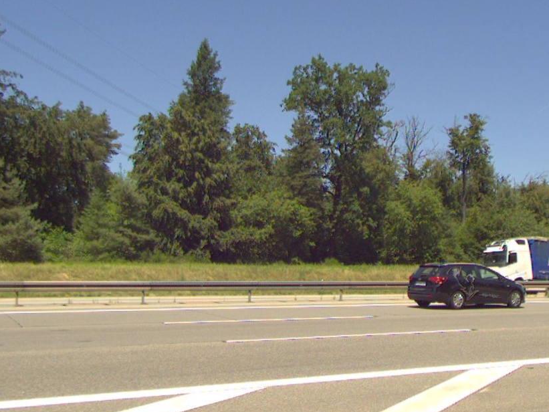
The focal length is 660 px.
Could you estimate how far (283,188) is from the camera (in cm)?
7362

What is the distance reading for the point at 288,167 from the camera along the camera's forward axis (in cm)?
7596

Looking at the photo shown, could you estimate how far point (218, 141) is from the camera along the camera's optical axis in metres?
72.2

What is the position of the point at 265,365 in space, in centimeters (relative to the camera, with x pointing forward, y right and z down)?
(886, -12, 209)

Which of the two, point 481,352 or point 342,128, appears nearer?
point 481,352

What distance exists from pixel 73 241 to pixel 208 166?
16.1 metres

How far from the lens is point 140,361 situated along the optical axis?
906cm

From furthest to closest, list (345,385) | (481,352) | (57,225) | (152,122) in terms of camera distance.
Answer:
(152,122), (57,225), (481,352), (345,385)

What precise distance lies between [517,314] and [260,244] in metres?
53.8

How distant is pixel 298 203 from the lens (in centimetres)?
7322

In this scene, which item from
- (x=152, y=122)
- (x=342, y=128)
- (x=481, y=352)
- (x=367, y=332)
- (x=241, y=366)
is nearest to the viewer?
(x=241, y=366)

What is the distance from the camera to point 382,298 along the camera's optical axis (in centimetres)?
1991

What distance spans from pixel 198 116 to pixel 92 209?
1472cm

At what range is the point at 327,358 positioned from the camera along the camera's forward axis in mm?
9742

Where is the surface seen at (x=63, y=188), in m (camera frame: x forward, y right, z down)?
(74.79, -23.77, -1.83)

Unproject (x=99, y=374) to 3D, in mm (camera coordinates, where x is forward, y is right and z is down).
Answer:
(8159, -2197, 2029)

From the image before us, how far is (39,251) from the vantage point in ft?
184

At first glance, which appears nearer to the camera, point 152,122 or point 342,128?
point 152,122

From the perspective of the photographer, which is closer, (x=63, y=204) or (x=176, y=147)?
(x=176, y=147)

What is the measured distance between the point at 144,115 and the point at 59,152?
35.3ft

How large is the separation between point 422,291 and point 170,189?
167 feet

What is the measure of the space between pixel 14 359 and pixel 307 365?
4.08m

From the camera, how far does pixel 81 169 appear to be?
252ft
